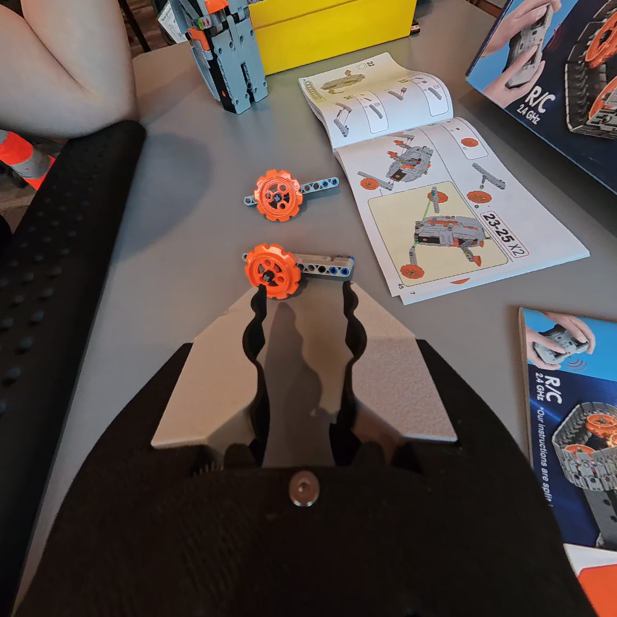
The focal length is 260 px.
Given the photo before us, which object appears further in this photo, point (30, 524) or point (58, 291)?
point (58, 291)

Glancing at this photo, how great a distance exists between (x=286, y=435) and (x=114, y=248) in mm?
237

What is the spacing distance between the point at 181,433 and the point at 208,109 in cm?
43.6

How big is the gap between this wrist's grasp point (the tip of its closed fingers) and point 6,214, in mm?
2243

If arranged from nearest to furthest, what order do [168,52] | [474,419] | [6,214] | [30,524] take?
[474,419] → [30,524] → [168,52] → [6,214]

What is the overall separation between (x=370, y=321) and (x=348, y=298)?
28 mm

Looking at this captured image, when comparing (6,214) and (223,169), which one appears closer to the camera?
(223,169)

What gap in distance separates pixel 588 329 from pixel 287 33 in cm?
46.0

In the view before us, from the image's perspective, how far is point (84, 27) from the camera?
278 mm

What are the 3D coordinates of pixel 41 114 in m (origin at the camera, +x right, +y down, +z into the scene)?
(-0.306, -0.222, 0.296)

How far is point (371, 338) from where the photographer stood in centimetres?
9.4

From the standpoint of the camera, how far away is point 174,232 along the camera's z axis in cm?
24.4

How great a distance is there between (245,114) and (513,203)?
0.323 meters

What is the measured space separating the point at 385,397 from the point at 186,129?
1.360ft

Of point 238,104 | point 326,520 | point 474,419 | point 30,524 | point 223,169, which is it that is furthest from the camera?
point 238,104

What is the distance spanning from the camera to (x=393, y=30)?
358 millimetres

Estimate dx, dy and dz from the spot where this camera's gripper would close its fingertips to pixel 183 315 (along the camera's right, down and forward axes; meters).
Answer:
(-0.093, 0.019, 0.043)

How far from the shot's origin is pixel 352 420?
7.4cm

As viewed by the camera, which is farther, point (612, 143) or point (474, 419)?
point (612, 143)

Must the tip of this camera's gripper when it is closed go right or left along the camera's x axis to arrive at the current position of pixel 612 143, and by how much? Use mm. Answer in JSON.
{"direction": "right", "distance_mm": 189}

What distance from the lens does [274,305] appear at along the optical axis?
18.8 cm

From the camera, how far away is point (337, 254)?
0.659 ft

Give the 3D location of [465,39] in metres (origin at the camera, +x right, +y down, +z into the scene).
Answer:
(0.205, -0.351, 0.338)

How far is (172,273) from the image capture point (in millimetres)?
219

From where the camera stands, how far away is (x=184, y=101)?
38.2 cm

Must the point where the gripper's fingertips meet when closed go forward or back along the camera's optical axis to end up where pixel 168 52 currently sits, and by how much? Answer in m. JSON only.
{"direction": "forward", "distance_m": 0.348}

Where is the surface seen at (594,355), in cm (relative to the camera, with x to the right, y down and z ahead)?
(14.9, 2.4, 13.5)
